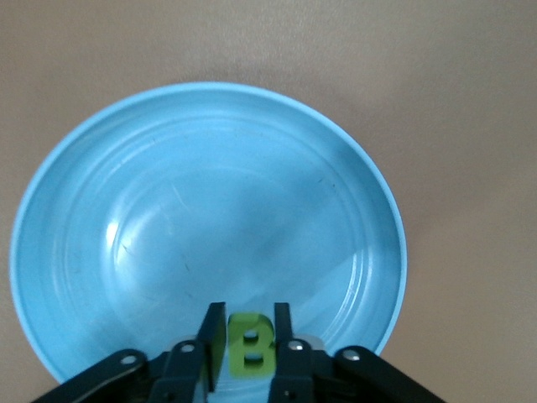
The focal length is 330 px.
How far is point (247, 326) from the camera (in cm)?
15.2
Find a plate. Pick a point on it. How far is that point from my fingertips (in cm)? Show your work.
Where the fingertips would meet: pixel (249, 321), depth ≈ 16.4 cm
Plate: pixel (205, 211), depth ≈ 17.5 cm
Forward = object depth - fingertip depth = 17.5 - 16.4 = 1.1 cm
Right of the fingertips ≈ -2.4 cm
Down from the fingertips ≈ -5.5 cm
Distance = √(forward² + right² + down²) = √(1.1² + (-2.4)² + (-5.5)²) = 6.1 cm
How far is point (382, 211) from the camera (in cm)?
16.3
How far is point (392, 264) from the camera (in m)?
0.171
